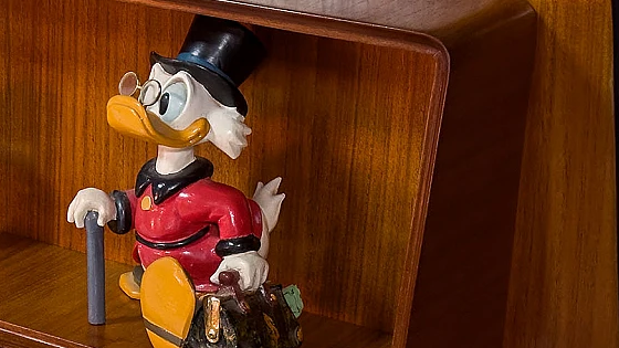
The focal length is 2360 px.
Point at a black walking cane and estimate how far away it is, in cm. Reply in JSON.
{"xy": [94, 267], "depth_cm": 204.8}
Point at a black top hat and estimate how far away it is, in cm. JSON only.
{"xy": [218, 58], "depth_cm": 195.7}
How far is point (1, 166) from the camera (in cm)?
223.5
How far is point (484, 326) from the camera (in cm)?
194.3
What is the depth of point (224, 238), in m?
1.98
